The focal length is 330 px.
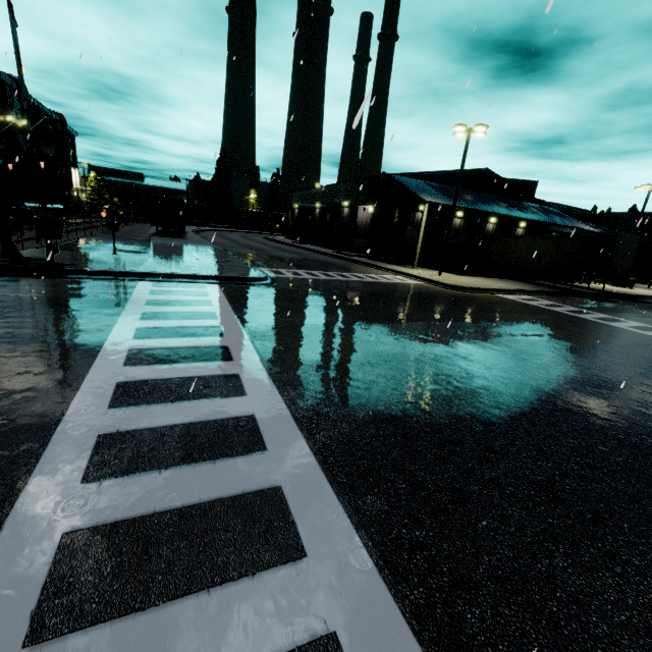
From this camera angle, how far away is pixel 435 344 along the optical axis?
8.87 metres

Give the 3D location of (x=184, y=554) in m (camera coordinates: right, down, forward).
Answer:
(-1.15, 1.87, 2.67)

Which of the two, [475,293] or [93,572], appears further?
[475,293]

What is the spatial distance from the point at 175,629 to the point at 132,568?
61 cm

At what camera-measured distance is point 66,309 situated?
27.2 feet

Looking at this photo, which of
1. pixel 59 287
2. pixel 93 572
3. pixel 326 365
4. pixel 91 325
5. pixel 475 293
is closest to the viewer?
pixel 93 572

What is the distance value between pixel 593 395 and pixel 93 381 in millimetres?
9321

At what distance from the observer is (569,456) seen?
4.58 metres

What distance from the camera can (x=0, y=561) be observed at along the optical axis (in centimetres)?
246

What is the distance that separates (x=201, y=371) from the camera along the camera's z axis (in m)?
5.82

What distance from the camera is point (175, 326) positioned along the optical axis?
26.1ft

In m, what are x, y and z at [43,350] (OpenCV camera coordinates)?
(-5.12, 0.45, 5.90)

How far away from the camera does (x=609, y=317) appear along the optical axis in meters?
16.6

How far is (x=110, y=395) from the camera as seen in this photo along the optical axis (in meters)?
4.76

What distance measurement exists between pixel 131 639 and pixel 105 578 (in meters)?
0.53

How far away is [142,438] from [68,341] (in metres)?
3.88

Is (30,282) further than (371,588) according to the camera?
Yes

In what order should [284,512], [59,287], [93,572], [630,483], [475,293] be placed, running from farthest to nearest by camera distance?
[475,293] → [59,287] → [630,483] → [284,512] → [93,572]

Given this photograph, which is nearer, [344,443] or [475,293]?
[344,443]

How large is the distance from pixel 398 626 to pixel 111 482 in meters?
2.90

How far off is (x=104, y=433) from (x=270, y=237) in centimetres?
5303

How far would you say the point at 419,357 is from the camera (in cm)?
780

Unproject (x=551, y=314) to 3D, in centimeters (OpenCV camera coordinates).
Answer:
(1074, -56, 1552)
